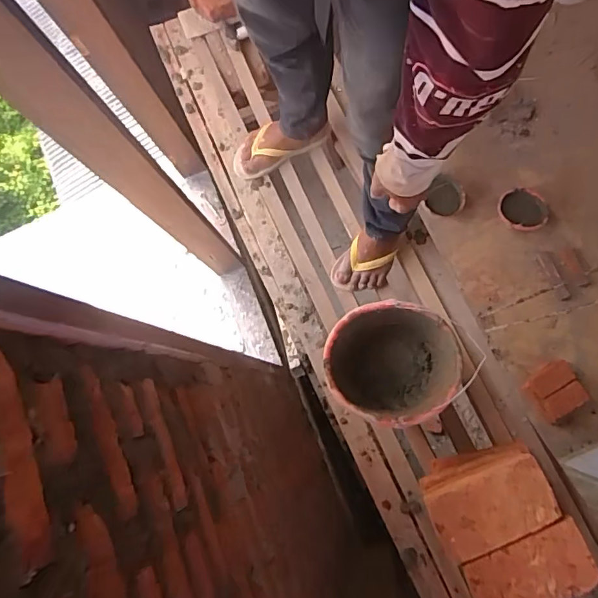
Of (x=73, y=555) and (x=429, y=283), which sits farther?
(x=429, y=283)

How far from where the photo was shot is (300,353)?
5.900 feet

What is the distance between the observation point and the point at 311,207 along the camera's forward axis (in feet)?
3.965

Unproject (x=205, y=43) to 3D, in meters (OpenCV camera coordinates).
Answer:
(-0.265, -0.737, 1.359)

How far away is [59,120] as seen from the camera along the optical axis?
3.655ft

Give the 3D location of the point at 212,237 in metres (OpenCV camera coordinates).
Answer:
(-0.338, -0.249, 1.921)

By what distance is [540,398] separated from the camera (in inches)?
102.43

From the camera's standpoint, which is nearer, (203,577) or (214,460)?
(203,577)

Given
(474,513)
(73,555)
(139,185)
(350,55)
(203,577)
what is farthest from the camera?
(139,185)

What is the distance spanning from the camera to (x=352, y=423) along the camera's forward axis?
1083 millimetres

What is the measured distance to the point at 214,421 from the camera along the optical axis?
103.6 cm

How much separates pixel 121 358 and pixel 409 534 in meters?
0.702

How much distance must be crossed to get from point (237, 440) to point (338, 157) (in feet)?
2.423

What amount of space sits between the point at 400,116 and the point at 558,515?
703 millimetres

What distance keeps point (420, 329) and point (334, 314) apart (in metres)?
0.212

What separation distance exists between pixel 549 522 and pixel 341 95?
1032 mm

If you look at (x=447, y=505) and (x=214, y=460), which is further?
(x=214, y=460)

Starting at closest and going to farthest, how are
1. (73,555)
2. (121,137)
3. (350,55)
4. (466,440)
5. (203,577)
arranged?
(73,555) → (350,55) → (203,577) → (466,440) → (121,137)

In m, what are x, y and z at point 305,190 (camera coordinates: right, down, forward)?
(0.021, -0.282, 1.223)

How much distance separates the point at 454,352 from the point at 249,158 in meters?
0.703

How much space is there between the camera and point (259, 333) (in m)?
2.493

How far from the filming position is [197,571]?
675 millimetres

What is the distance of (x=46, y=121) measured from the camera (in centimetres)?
109.1
